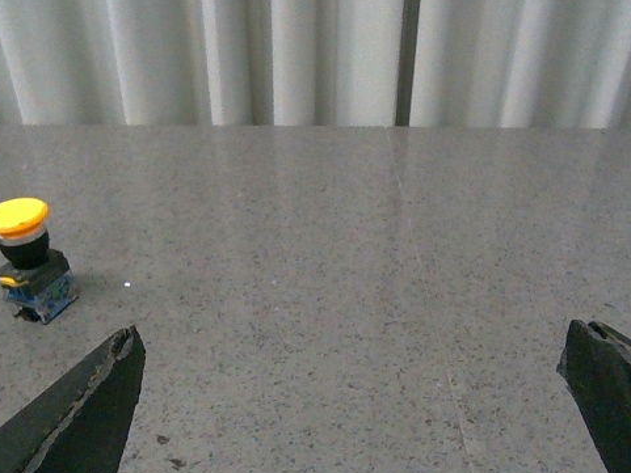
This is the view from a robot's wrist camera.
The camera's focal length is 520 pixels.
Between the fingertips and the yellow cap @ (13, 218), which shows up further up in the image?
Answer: The yellow cap @ (13, 218) is further up in the image.
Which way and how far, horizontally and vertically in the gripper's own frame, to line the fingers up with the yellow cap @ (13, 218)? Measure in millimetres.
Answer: The sideways and vertical offset from the gripper's axis to the yellow cap @ (13, 218) is 179 mm to the left and 84 mm down.
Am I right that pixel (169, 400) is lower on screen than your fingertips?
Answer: Yes.
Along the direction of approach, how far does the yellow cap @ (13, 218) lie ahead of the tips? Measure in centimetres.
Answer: The yellow cap @ (13, 218): 19.7 cm.
